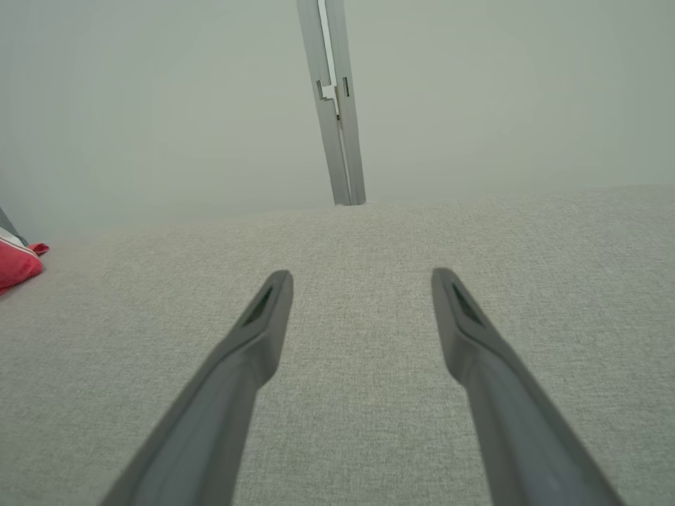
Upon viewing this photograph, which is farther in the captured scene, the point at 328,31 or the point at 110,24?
the point at 110,24

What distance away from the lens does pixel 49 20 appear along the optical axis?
69.1 cm

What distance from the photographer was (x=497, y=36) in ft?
1.93

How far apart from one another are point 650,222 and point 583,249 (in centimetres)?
10.1

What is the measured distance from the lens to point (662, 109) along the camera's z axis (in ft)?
1.96

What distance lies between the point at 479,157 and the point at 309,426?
0.65 m

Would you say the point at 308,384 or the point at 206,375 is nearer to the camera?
the point at 206,375

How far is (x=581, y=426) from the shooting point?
18.4cm

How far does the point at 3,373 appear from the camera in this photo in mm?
295

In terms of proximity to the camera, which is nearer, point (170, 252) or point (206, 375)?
point (206, 375)

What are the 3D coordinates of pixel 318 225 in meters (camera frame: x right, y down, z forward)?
(-0.023, -0.033, 0.432)

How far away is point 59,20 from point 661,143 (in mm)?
1218

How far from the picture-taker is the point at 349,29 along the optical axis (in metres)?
0.62

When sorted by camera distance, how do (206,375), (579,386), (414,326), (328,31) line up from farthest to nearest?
(328,31), (414,326), (579,386), (206,375)

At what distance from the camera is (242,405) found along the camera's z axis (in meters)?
0.07

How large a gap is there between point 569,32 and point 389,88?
0.32 m

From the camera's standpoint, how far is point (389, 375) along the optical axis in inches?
9.03

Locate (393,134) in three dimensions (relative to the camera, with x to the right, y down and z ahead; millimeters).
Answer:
(115, -243, 708)

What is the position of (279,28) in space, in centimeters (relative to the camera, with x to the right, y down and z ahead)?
(-10.7, -41.5, 63.6)

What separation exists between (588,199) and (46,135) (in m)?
1.12

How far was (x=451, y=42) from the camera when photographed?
1.981ft

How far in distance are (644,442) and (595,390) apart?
0.110ft

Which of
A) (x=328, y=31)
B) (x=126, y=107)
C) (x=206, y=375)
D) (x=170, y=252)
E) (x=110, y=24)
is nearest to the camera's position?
(x=206, y=375)
